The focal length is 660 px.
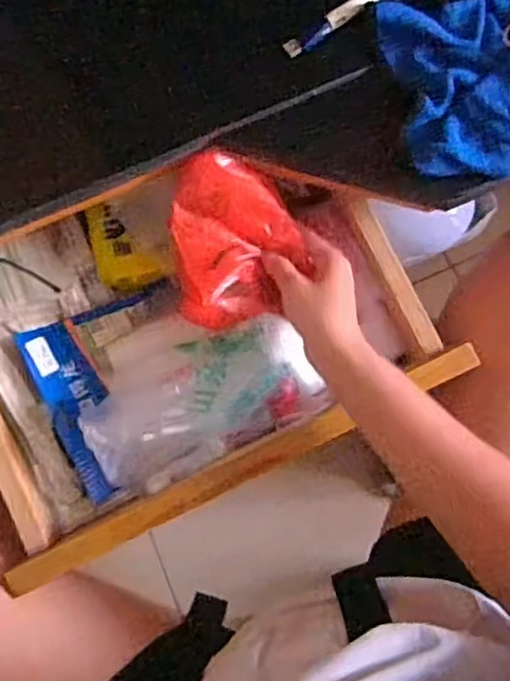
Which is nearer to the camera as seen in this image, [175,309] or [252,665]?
[252,665]

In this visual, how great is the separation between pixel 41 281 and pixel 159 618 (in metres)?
0.32

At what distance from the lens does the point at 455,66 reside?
496 millimetres

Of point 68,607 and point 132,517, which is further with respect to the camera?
point 68,607

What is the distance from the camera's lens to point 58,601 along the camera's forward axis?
60.1cm

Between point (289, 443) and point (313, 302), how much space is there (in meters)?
0.13

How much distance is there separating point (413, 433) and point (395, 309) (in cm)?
14.0

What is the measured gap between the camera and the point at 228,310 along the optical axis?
0.53 m

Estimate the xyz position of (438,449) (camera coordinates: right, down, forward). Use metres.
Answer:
(0.131, 0.077, 0.480)

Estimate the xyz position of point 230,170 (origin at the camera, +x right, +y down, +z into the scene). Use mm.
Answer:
(-19, -136, 524)

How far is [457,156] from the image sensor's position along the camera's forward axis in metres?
0.48

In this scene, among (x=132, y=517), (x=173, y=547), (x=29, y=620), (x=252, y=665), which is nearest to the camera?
(x=252, y=665)

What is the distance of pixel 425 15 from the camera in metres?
0.51

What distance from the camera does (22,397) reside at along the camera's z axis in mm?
585

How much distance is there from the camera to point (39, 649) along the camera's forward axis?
23.03 inches

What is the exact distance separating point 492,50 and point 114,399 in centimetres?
42.3

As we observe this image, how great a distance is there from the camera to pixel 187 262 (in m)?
0.55

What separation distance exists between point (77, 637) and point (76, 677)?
1.19 inches

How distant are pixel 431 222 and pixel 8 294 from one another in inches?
19.03

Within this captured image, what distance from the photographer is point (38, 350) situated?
0.58 meters

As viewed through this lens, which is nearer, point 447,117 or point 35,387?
point 447,117

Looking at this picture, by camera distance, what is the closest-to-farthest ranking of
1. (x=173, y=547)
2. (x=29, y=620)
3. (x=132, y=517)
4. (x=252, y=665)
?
(x=252, y=665) < (x=132, y=517) < (x=29, y=620) < (x=173, y=547)

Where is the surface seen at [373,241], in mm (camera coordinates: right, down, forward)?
(104, -88, 578)
